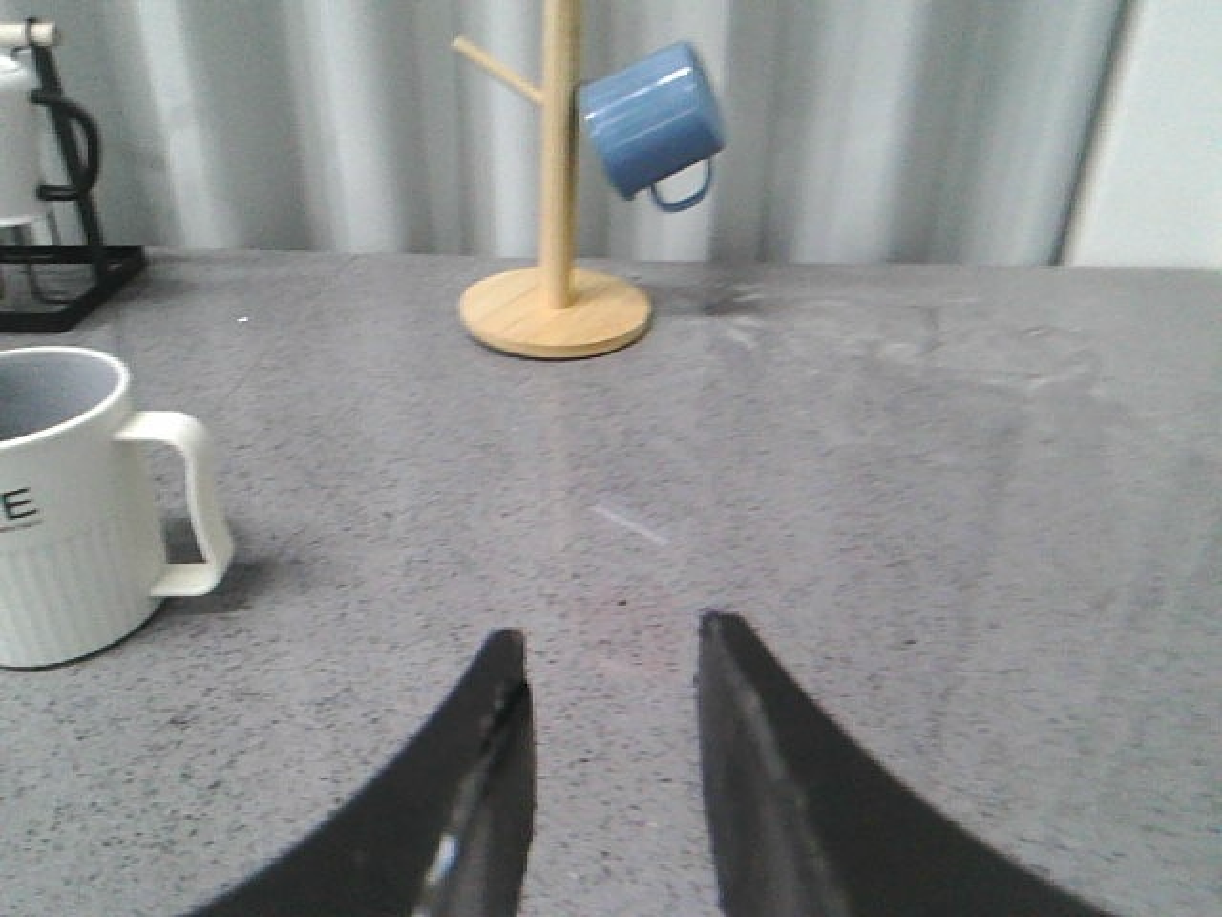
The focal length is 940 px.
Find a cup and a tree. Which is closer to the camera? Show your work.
Cup: at (67, 507), depth: about 32.3 cm
Tree: at (558, 191), depth: about 57.6 cm
Compare the depths: 32.3 < 57.6
Closer to the camera: cup
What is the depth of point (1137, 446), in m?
0.498
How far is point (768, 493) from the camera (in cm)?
45.5
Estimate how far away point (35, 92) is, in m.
0.547
